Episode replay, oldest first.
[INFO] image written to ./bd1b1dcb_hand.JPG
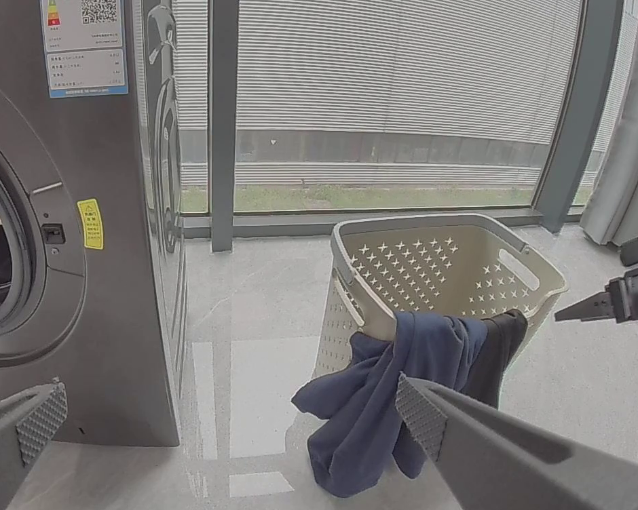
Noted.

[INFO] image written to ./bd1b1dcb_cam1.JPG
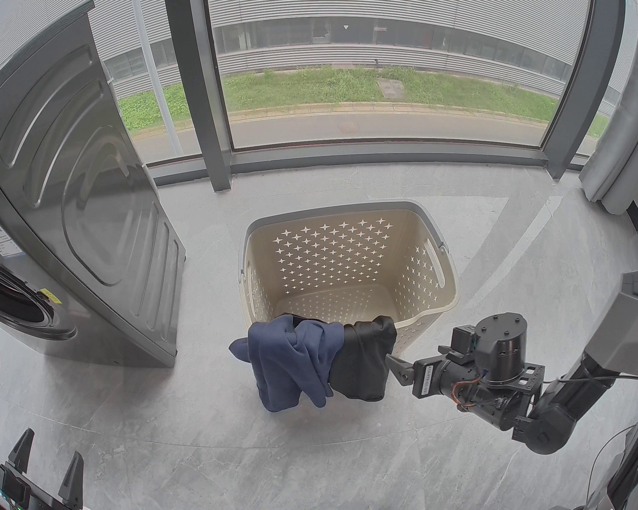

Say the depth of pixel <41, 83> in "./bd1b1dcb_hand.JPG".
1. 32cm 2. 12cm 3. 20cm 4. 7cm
3
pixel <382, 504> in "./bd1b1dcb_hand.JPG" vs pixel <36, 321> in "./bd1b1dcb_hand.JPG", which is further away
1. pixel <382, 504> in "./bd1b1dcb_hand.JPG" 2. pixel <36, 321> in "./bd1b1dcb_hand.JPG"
1
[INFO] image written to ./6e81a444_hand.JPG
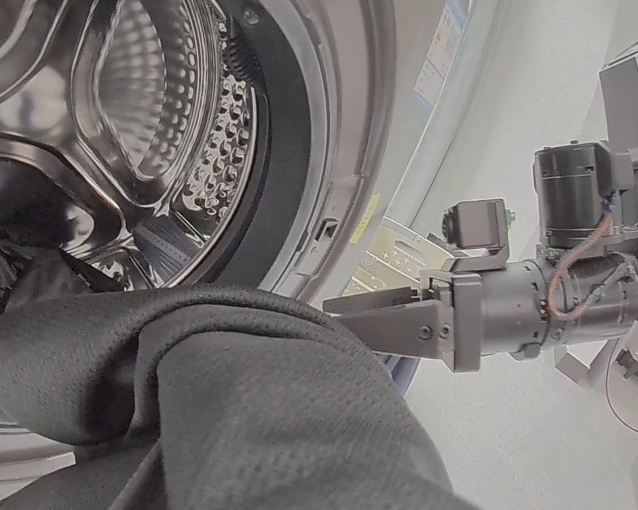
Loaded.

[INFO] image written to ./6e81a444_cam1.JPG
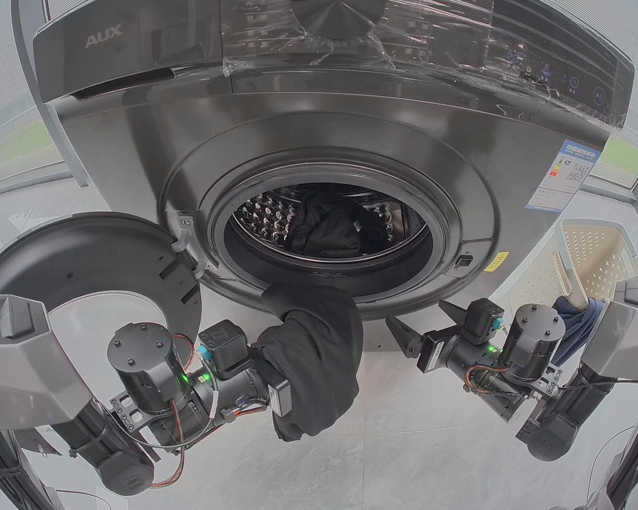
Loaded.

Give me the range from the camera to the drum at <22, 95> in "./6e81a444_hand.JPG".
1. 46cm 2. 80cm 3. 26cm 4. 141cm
3
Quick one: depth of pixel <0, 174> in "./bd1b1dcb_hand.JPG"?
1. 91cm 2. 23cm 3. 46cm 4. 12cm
2
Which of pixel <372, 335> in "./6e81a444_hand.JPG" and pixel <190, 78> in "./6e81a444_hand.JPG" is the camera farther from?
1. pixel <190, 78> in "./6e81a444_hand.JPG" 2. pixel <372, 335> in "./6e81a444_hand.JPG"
1
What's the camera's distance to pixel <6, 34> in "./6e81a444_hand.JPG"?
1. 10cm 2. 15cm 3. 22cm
3
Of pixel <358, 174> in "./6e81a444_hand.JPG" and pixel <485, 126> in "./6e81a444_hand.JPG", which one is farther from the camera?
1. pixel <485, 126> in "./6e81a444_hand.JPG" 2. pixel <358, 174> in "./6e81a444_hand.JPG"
1
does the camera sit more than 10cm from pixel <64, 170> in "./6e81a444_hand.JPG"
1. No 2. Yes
2
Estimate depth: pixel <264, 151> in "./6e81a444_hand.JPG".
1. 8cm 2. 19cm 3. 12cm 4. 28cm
4
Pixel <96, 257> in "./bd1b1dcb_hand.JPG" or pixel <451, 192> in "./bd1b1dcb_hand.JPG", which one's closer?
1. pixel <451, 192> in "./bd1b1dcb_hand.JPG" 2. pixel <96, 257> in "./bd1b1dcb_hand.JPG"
2
